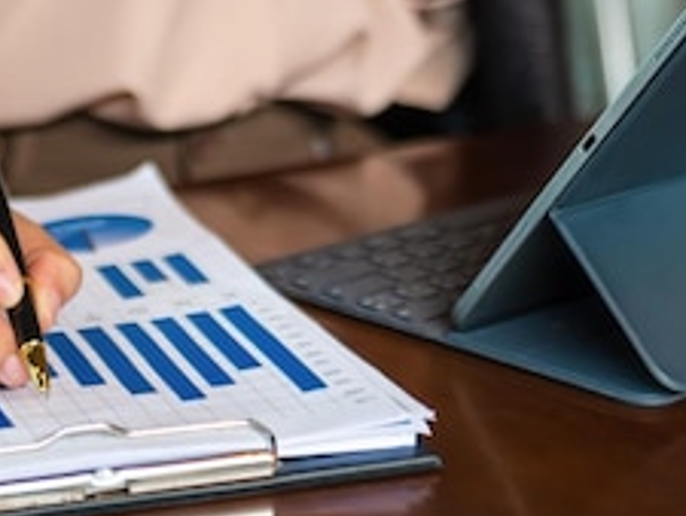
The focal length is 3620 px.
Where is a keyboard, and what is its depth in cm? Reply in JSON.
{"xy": [400, 267], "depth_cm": 141.9}
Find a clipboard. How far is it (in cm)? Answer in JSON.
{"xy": [22, 450], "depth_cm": 120.3}
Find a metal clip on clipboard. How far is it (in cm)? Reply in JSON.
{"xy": [92, 465], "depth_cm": 120.1}
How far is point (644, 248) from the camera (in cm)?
131.1
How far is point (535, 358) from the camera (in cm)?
131.8
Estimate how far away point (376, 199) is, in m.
1.53
